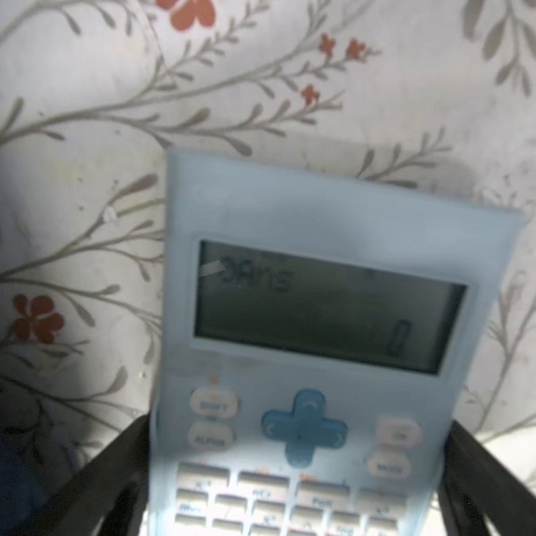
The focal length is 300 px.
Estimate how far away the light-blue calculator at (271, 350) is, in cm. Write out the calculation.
Physical size: about 7.5 cm
Opposite edges: (163, 343), (470, 364)
Size in pixels = sqrt((470 - 163)^2 + (364 - 343)^2) = 308 px
Depth = focal length * physical size / size in pixels = 300 * 7.5 / 308 = 7.3 cm
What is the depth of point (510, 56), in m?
0.07
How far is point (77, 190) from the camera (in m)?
0.08
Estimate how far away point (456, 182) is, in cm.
7.7
